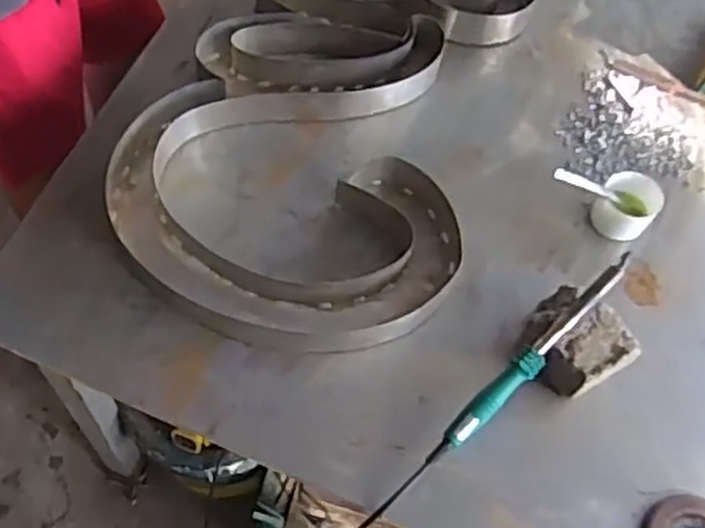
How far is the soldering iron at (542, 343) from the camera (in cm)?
80.2
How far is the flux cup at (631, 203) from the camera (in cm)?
91.9
